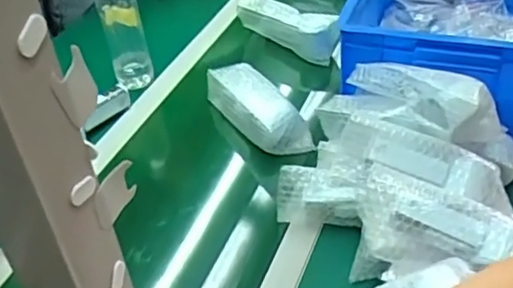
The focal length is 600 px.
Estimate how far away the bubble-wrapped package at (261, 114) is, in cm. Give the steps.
Endpoints: (214, 69), (300, 154)
True size ≈ 19.1 cm
Size in the image = √((300 − 214)² + (154 − 69)²) = 121 px
Distance = focal length × true size / size in the image = 600 × 19.1 / 121 = 94.7 cm
